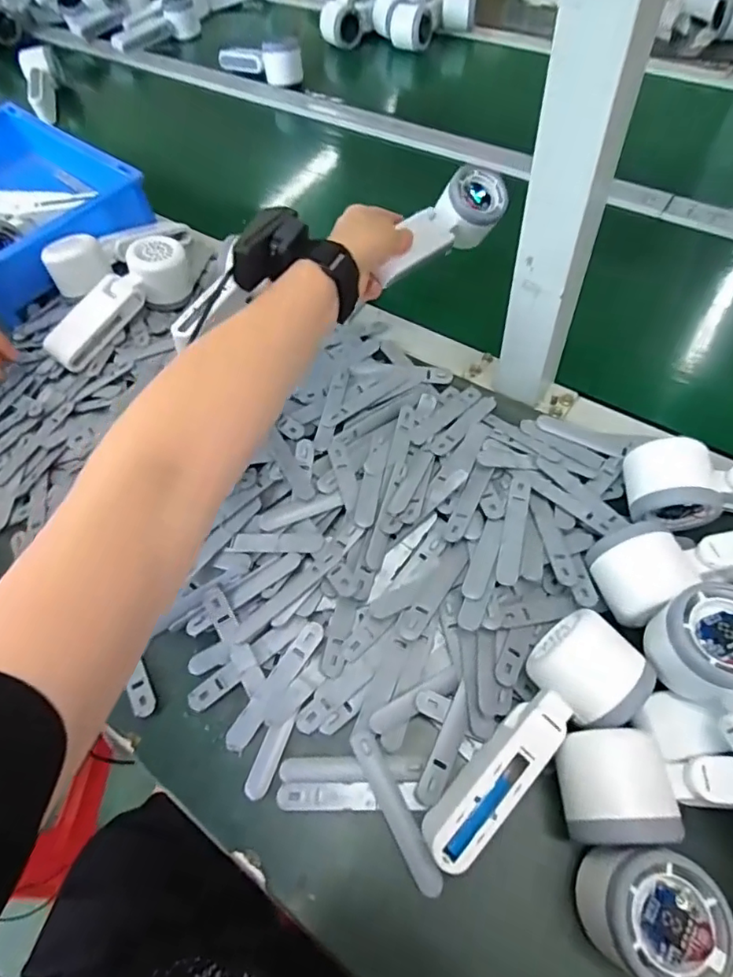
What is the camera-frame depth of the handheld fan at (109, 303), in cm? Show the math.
Edges: (190, 236), (61, 366)
Actual size across the line of sight ≈ 18.2 cm
Apparent size = sqrt((190 - 61)^2 + (366 - 236)^2) = 183 px
Focal length ≈ 530 px
Depth = focal length * actual size / apparent size = 530 * 18.2 / 183 = 52.7 cm
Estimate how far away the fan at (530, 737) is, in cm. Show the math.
Edges: (627, 642), (426, 843)
Actual size across the line of sight ≈ 17.0 cm
Apparent size = sqrt((627 - 426)^2 + (843 - 642)^2) = 284 px
Depth = focal length * actual size / apparent size = 530 * 17.0 / 284 = 31.7 cm
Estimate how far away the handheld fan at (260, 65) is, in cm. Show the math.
Edges: (220, 68), (302, 59)
Actual size across the line of sight ≈ 13.7 cm
Apparent size = sqrt((302 - 220)^2 + (68 - 59)^2) = 82 px
Depth = focal length * actual size / apparent size = 530 * 13.7 / 82 = 88.5 cm
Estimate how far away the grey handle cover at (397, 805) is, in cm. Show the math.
Edges: (356, 729), (437, 897)
Actual size across the line of sight ≈ 11.3 cm
Apparent size = sqrt((437 - 356)^2 + (897 - 729)^2) = 187 px
Depth = focal length * actual size / apparent size = 530 * 11.3 / 187 = 32.0 cm
